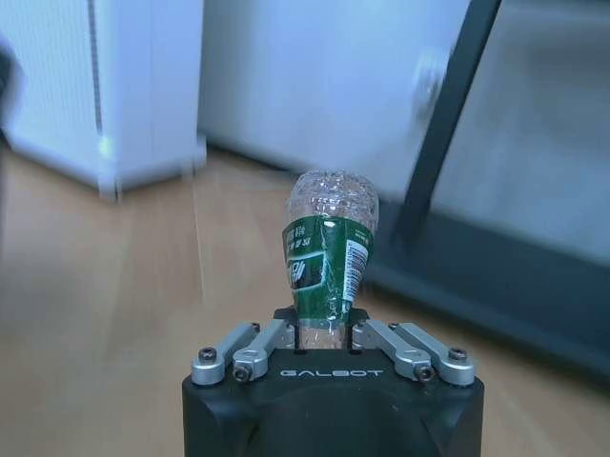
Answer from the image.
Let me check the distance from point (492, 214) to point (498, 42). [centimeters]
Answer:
About 40.1 centimeters.
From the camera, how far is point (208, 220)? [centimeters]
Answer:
About 87.5 centimeters.
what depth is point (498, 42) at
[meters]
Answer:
About 0.824 meters.
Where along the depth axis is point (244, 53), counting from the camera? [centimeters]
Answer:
About 113.6 centimeters.
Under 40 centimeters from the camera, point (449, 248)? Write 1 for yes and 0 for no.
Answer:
0
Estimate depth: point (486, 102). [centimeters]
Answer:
About 87.3 centimeters.
